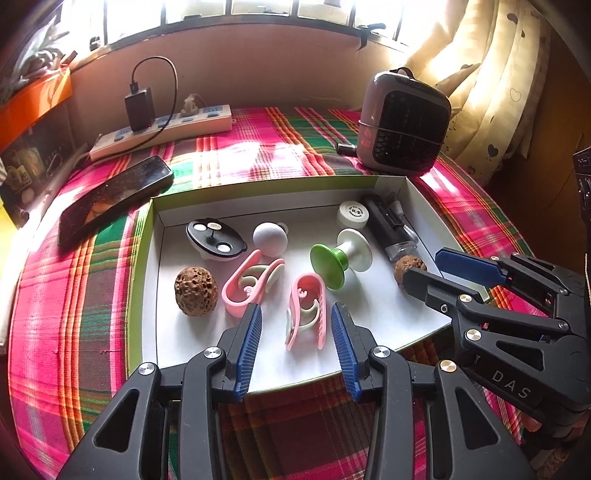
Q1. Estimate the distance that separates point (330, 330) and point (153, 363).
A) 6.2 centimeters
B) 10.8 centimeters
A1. B) 10.8 centimeters

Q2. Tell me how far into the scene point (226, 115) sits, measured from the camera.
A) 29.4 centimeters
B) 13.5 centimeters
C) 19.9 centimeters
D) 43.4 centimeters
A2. A) 29.4 centimeters

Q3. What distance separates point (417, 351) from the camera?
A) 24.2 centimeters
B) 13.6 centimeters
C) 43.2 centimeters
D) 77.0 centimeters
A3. B) 13.6 centimeters

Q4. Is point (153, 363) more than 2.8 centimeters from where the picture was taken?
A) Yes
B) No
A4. A) Yes

